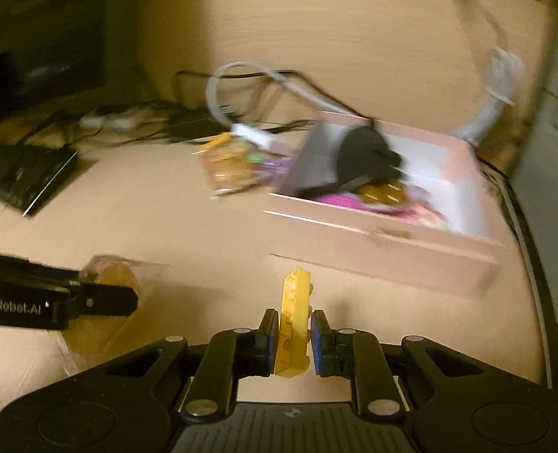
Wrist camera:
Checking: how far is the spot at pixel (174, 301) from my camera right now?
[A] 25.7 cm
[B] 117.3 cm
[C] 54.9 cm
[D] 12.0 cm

[A] 25.7 cm

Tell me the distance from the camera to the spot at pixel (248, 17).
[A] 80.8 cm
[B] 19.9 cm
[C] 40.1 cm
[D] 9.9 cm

[C] 40.1 cm

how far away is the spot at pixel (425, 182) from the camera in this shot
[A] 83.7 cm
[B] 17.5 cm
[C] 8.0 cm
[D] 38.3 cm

[D] 38.3 cm

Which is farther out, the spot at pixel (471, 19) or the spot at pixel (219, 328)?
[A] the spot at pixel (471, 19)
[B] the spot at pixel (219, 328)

[A] the spot at pixel (471, 19)

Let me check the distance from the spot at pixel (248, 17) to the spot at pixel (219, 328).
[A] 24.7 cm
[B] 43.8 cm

[B] 43.8 cm

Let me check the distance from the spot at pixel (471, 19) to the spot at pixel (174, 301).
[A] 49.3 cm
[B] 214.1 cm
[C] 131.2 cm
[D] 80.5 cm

[A] 49.3 cm

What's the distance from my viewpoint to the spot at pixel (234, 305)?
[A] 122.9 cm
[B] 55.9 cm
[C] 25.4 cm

[C] 25.4 cm

